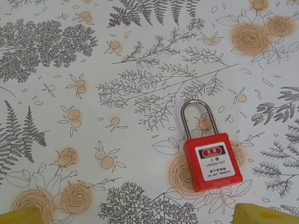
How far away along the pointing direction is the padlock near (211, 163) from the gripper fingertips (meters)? 0.114
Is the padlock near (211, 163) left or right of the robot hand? right
